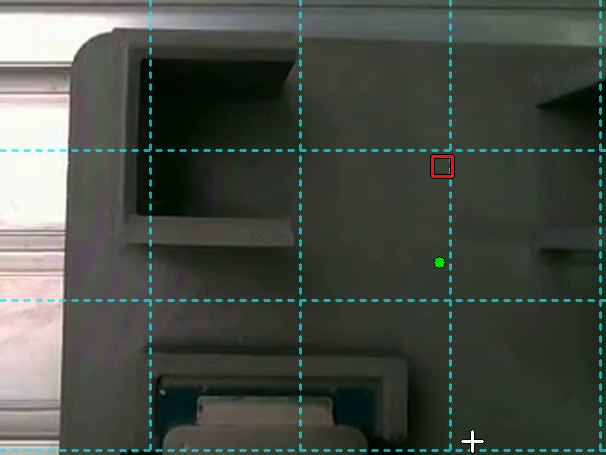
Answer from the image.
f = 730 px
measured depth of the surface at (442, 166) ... 6.8 inches
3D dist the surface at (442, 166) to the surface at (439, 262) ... 0.9 inches
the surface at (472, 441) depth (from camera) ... 6.9 inches
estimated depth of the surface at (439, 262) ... 6.8 inches
